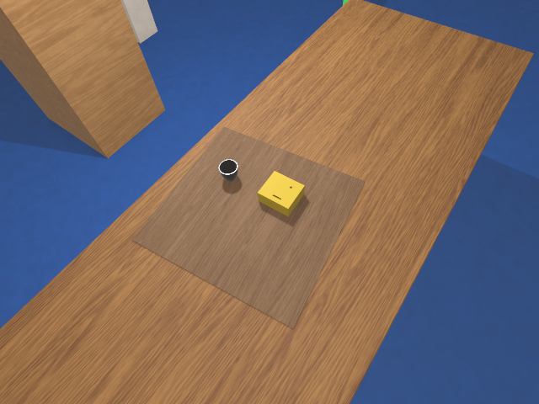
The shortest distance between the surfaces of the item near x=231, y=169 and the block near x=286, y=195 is 8 centimetres.
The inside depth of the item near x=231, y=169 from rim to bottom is 4 centimetres.
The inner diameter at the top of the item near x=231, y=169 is 4 centimetres.
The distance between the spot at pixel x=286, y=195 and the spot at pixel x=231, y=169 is 17 centimetres.
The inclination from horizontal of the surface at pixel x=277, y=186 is 0 deg.
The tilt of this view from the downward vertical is 32 deg.
